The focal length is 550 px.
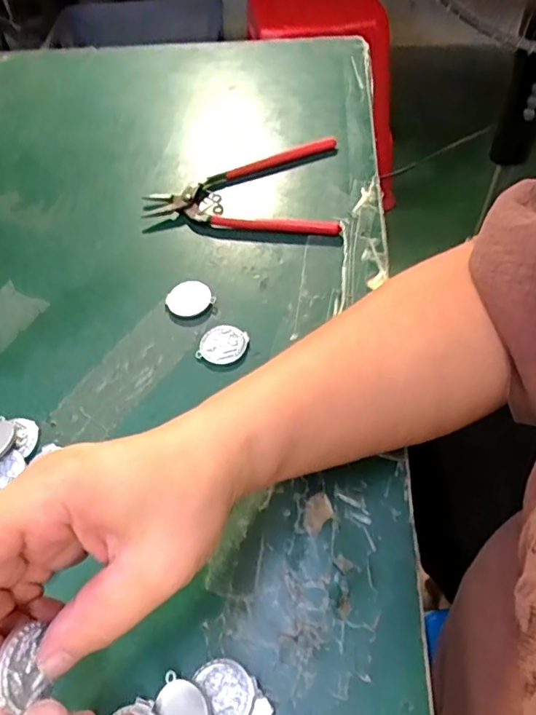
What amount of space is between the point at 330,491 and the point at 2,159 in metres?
0.414

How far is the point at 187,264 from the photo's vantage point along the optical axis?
1.294ft

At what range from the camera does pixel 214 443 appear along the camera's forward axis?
21.8 centimetres

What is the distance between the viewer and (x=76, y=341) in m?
0.366

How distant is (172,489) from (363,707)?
13.2 centimetres

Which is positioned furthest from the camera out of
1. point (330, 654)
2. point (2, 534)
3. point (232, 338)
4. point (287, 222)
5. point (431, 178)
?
point (431, 178)

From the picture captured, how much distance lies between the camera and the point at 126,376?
1.127ft

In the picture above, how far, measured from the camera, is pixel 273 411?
236 millimetres

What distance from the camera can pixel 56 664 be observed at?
0.640 ft

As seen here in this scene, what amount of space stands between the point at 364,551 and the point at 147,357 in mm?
176

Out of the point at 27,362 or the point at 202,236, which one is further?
the point at 202,236

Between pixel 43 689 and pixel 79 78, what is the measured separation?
0.553 m

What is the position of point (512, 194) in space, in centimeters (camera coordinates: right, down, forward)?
(13.2, -8.8, 29.4)

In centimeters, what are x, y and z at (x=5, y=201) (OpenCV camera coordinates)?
(-21.6, -12.9, 45.0)

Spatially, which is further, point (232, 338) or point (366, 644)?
point (232, 338)

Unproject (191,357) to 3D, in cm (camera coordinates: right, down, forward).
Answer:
(-4.9, 0.0, 34.9)

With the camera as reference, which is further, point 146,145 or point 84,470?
point 146,145

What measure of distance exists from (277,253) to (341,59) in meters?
0.270

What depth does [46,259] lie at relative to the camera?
0.409 meters

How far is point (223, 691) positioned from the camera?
0.234 meters

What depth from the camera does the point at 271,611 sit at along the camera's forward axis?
0.259m

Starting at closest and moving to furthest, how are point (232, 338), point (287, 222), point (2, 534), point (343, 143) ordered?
point (2, 534)
point (232, 338)
point (287, 222)
point (343, 143)

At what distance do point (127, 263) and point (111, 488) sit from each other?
247 mm
